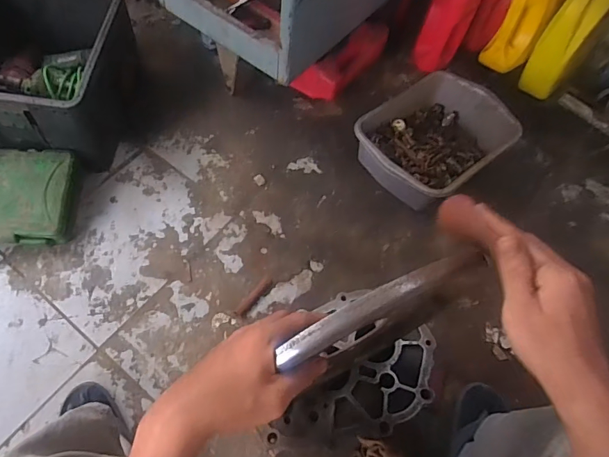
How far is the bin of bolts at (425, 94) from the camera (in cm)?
104.9
